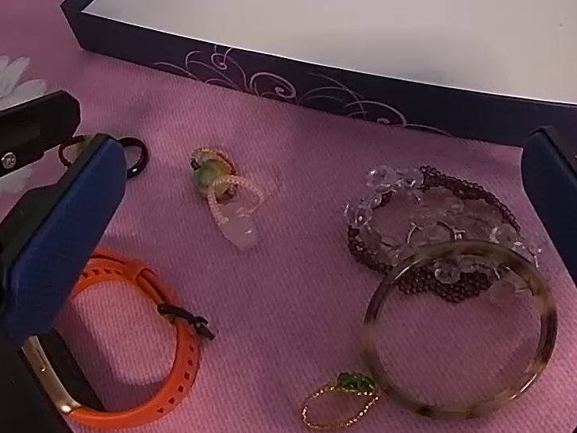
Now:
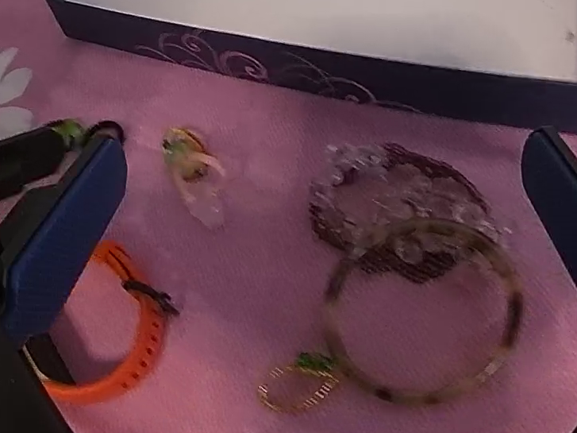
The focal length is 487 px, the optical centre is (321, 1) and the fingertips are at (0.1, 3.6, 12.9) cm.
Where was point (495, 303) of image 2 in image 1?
[527, 321]
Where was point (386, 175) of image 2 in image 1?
[422, 197]
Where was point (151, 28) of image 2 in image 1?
[175, 44]
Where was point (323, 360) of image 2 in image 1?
[363, 379]
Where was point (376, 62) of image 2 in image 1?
[405, 84]
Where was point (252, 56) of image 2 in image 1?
[282, 76]
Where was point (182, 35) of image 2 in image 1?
[208, 53]
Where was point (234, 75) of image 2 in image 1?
[262, 95]
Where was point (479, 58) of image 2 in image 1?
[504, 82]
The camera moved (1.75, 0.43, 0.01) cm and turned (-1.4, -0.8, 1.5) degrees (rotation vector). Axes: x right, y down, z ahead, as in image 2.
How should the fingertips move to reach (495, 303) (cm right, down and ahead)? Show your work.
Same point in image 1: (527, 321)
Lens distortion: too large to triangulate
Depth by eye ~ 12.7 cm
Right of the camera ~ 5.6 cm
Down from the camera ~ 9.7 cm
Offset = (right, down, depth) - fingertips = (5.6, 9.7, 12.7) - (0.1, 3.6, 12.9) = (5.5, 6.1, -0.2) cm
Would the fingertips close on that exact spot? no
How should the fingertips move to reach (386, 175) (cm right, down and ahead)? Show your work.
Same point in image 1: (422, 197)
Lens distortion: too large to triangulate
Depth by eye ~ 16.4 cm
Right of the camera ~ 2.3 cm
Down from the camera ~ 6.2 cm
Offset = (right, down, depth) - fingertips = (2.3, 6.2, 16.4) - (0.1, 3.6, 12.9) = (2.2, 2.6, 3.5) cm
Would the fingertips close on that exact spot? no
